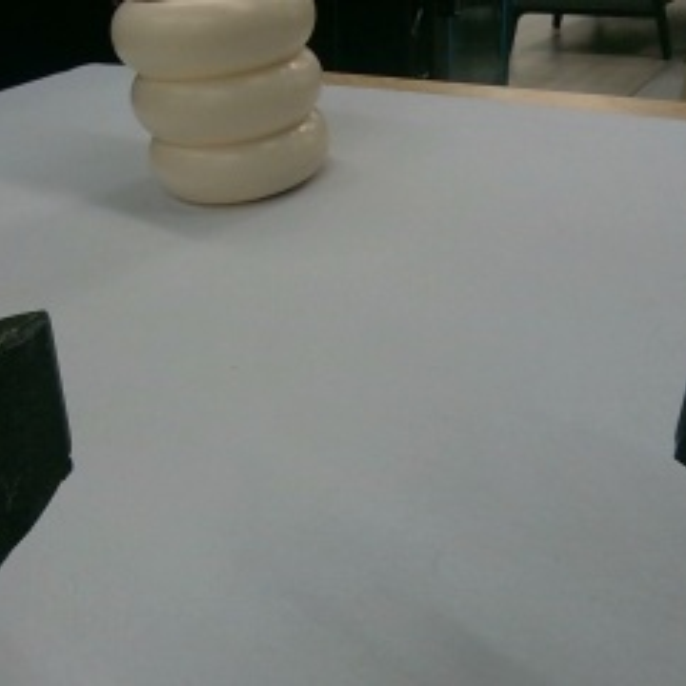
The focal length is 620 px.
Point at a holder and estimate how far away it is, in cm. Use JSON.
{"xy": [224, 98], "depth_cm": 29.8}
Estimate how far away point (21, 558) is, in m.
0.166
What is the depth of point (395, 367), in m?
0.213
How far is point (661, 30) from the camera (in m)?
2.984
